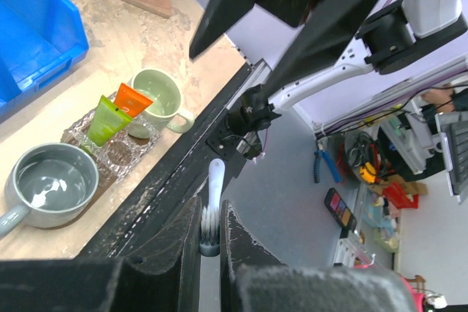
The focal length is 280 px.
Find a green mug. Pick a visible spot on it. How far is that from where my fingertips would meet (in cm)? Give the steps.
Where the fingertips would meet: pixel (213, 203), depth ≈ 14.8 cm
Green mug: pixel (151, 81), depth ≈ 49.7 cm
Ahead = object depth - fingertip depth = 49.7 - 14.8 = 34.9 cm
Right of the fingertips ≈ -12.7 cm
Down from the fingertips ≈ -15.9 cm
Straight-line distance = √(ahead² + right² + down²) = √(34.9² + (-12.7)² + (-15.9)²) = 40.4 cm
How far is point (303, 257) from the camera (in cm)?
70.8
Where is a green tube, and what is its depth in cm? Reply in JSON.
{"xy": [111, 119], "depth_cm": 35.8}
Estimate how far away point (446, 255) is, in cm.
220.0
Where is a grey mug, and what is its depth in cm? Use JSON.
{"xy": [52, 182], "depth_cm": 39.8}
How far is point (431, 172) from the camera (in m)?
1.461
